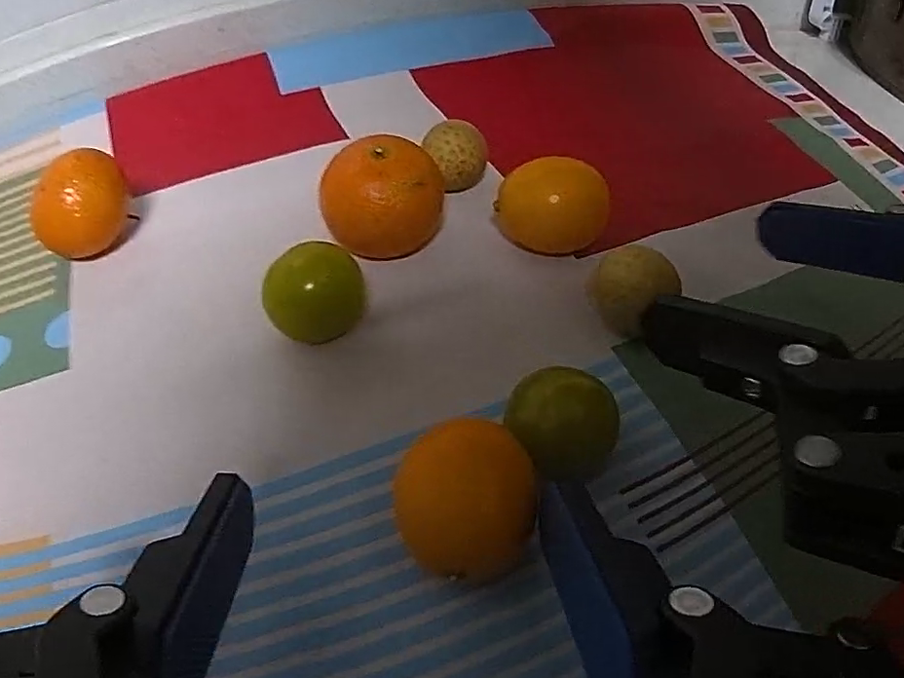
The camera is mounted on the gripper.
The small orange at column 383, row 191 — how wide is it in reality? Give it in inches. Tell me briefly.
The breadth of the small orange at column 383, row 191 is about 1.6 inches.
